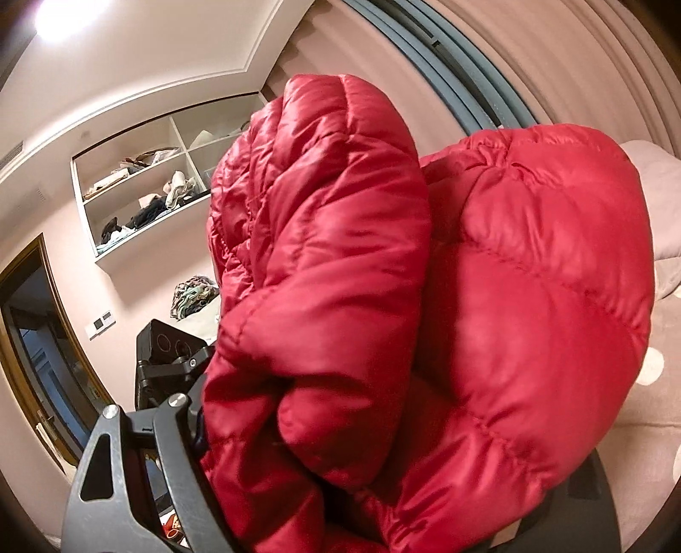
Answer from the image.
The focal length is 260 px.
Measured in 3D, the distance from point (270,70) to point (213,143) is 0.83 meters.
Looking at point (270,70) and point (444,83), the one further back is point (270,70).
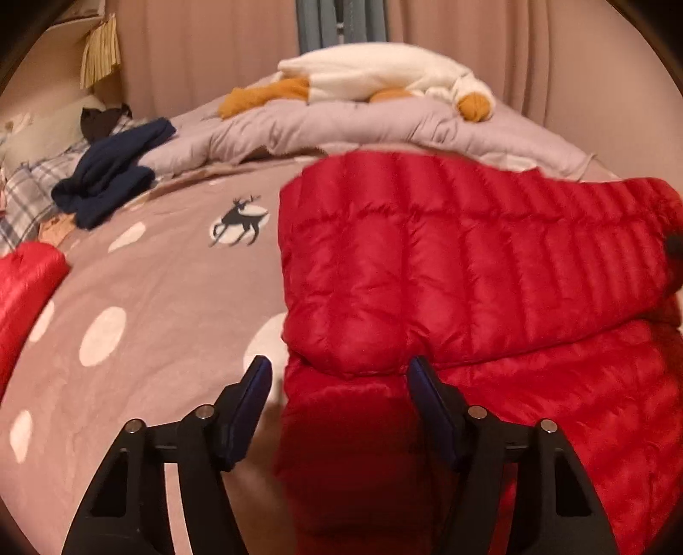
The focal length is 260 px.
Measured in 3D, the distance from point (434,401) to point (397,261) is 0.07 meters.
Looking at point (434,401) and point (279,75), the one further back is point (279,75).
